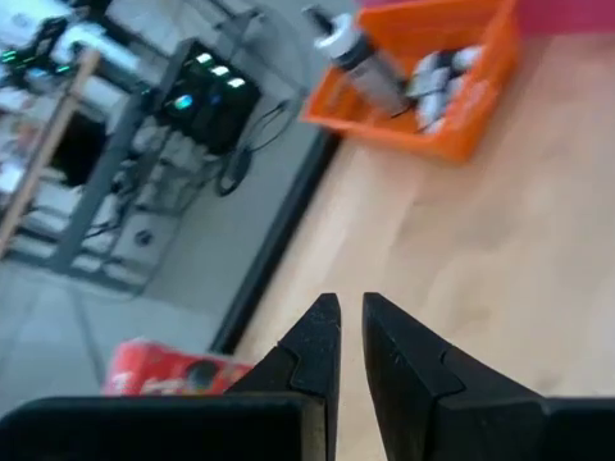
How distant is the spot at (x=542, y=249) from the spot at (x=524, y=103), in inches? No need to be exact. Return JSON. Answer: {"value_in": 4}
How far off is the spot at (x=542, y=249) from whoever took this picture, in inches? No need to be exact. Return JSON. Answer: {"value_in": 10}
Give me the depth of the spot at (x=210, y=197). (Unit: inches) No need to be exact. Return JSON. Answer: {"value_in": 96}
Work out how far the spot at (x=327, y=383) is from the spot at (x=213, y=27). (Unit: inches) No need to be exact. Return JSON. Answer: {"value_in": 136}
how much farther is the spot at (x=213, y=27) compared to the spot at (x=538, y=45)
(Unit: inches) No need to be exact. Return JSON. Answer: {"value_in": 110}
